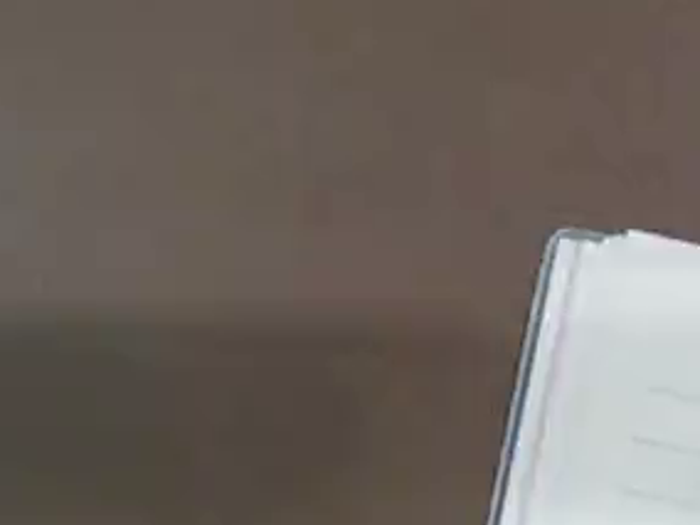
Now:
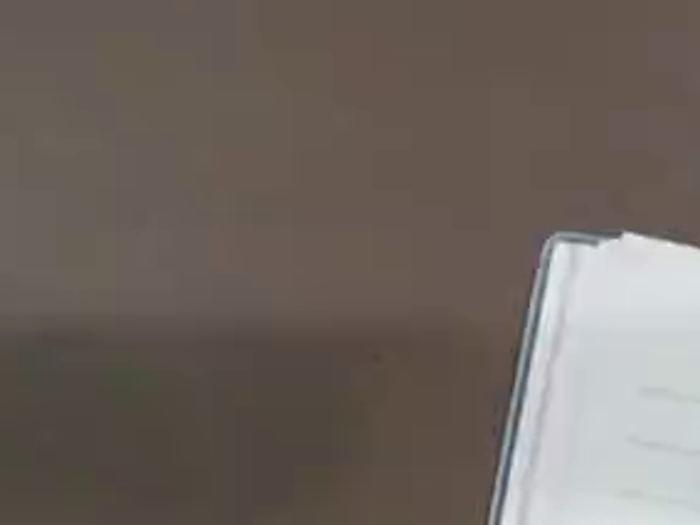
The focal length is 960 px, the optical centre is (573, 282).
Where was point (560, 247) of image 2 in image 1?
[564, 244]
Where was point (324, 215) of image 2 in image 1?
[325, 212]
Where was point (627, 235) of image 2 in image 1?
[631, 232]
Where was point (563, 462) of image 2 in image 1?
[564, 462]
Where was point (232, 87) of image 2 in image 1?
[233, 82]
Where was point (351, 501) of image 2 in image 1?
[350, 500]
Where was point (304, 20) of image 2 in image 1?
[306, 15]
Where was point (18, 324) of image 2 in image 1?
[14, 319]
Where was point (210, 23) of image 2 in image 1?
[211, 17]
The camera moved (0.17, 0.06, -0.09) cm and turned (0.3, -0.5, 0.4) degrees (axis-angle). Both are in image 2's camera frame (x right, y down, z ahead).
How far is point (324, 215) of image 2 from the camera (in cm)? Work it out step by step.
In image 1: (325, 212)
Lens distortion: small
Corrected for the turn = (325, 212) rotated by (-0.3, 0.5, -0.4) degrees = (334, 219)
Parallax in x = 334 - 324 = 10 px
Pixels from centre = 334 - 573 = -239 px
Depth = (focal length * move right - pixels from centre * move ahead) / parallax = (960 * 0.17 - (-239) * (-0.09)) / 10 = (163.2 - 21.51) / 10 = 141.69 / 10 = 14.2 cm
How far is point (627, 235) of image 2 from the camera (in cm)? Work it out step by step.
In image 1: (631, 232)
Lens distortion: small
Corrected for the turn = (631, 232) rotated by (-0.3, 0.5, -0.4) degrees = (639, 237)
Parallax in x = 639 - 627 = 12 px
Pixels from centre = 639 - 573 = 66 px
Depth = (focal length * move right - pixels from centre * move ahead) / parallax = (960 * 0.17 - 66 * (-0.09)) / 12 = (163.2 - (-5.94)) / 12 = 169.14 / 12 = 14.1 cm
